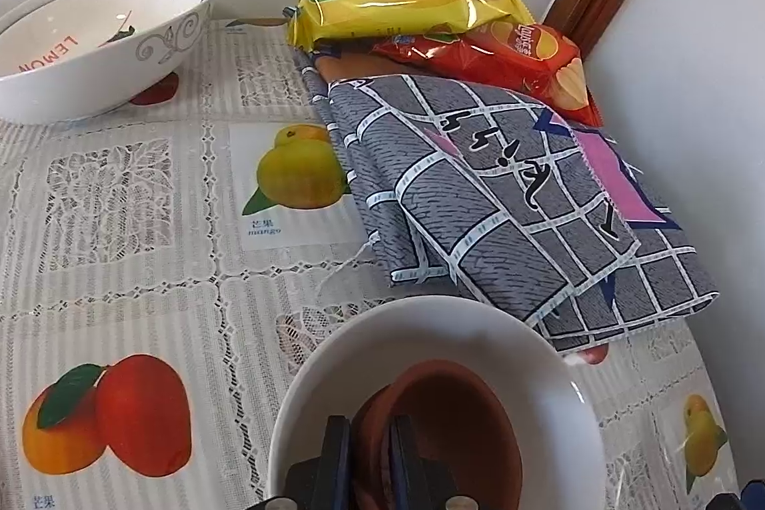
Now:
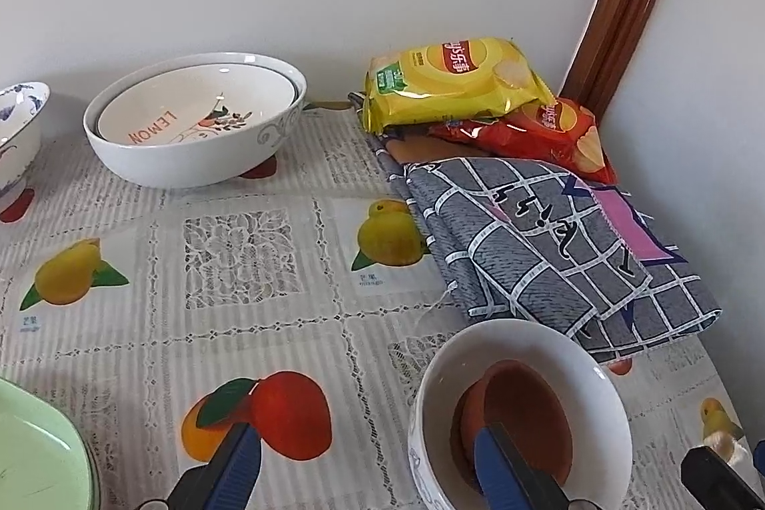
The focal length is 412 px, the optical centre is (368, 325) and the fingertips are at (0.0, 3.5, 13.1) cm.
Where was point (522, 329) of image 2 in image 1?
[460, 313]
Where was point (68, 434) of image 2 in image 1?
out of view
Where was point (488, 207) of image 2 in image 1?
[430, 135]
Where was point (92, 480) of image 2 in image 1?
out of view
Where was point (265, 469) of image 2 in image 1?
[111, 486]
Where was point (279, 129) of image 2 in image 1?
[167, 41]
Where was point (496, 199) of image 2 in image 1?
[445, 126]
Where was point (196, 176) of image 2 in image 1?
[70, 106]
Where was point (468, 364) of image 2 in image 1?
[377, 360]
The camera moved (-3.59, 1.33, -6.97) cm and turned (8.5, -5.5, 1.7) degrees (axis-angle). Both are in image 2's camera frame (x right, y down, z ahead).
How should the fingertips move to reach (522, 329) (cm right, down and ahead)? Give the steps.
Same point in image 1: (460, 313)
Lens distortion: small
With the camera's turn undone = (460, 313) rotated by (-8.5, 5.5, -1.7) degrees = (504, 371)
Disparity in y = 371 - 329 = 42 px
Pixels from centre = 371 - 325 = 46 px
Depth = (focal length * move down - pixels from centre * move ahead) / disparity = (412 * 1.33 - 46 * (-6.97)) / 42 = (547.96 - (-320.62)) / 42 = 868.58 / 42 = 20.7 cm
Right of the camera: about 8.1 cm
Down from the camera: about 0.2 cm
From the fingertips = (right, down, depth) - fingertips = (8.1, 0.2, 20.7) - (0.0, 3.5, 13.1) = (8.1, -3.3, 7.6) cm
Between the fingers? no
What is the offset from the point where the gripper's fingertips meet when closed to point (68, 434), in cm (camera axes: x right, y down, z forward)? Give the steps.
Same point in image 1: out of view, so can't triangulate
Depth by eye: about 15.5 cm
Right of the camera: about -14.5 cm
Down from the camera: about 5.2 cm
From the fingertips = (right, down, depth) - fingertips = (-14.5, 5.2, 15.5) - (0.0, 3.5, 13.1) = (-14.5, 1.7, 2.4) cm
Between the fingers? no
